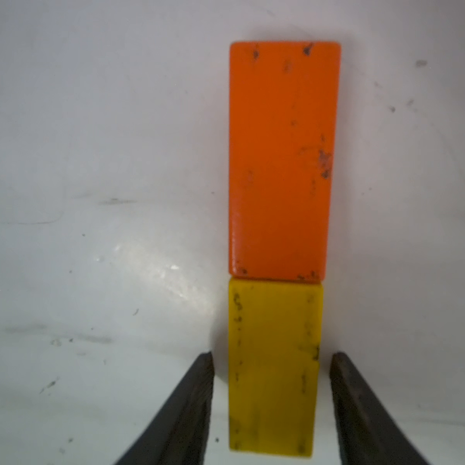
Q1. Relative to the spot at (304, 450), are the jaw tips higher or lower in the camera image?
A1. higher

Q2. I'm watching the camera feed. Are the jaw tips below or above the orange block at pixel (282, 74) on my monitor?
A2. below

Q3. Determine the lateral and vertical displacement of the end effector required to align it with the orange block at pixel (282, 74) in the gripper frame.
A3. right 0.3 cm; up 9.0 cm

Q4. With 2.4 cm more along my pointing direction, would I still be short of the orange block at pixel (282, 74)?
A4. no

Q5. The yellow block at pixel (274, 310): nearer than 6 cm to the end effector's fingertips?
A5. yes

